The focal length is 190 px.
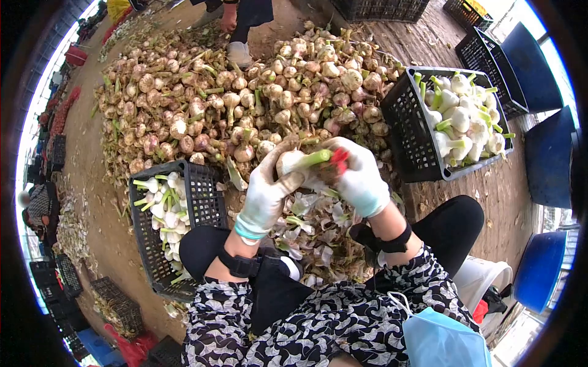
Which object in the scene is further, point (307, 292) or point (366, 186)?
point (307, 292)

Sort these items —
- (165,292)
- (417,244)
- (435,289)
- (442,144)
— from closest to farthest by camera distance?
(435,289) < (417,244) < (442,144) < (165,292)

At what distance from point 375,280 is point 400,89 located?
0.49 metres

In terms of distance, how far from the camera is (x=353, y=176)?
0.23 meters

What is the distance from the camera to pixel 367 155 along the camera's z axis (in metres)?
0.25

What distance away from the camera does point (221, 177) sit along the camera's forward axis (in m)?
0.65

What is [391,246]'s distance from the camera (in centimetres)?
25.0

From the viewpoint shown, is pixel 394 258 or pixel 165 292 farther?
pixel 165 292

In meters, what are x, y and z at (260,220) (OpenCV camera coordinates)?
(-0.051, 0.063, 0.258)

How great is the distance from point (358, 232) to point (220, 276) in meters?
0.24

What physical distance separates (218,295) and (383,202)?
28.5cm

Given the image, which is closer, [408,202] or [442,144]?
[442,144]

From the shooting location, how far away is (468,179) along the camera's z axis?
507 mm

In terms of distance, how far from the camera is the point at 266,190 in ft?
0.82

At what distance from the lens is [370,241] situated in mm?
277

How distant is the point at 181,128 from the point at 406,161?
2.354ft

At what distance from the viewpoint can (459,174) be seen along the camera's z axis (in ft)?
1.05

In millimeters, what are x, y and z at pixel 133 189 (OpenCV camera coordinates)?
(-584, 48, 484)

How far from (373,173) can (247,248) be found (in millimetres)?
213

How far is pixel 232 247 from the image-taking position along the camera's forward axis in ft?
0.86

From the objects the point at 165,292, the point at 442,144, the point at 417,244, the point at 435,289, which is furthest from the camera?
the point at 165,292

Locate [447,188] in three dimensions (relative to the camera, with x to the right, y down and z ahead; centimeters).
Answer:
(54.9, 4.3, 52.7)

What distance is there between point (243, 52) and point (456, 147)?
31.48 inches
